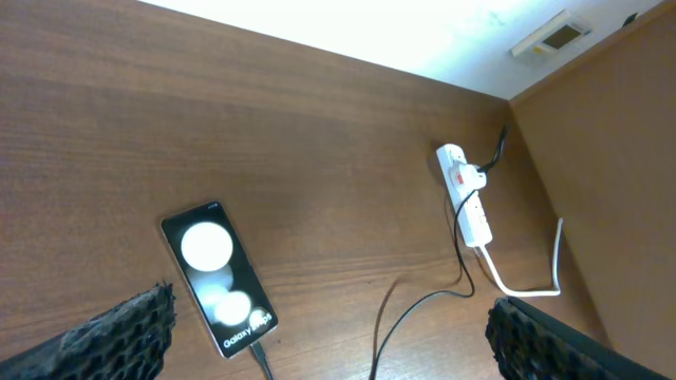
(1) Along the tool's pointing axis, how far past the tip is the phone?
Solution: 21.5 cm more.
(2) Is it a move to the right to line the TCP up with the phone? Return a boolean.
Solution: false
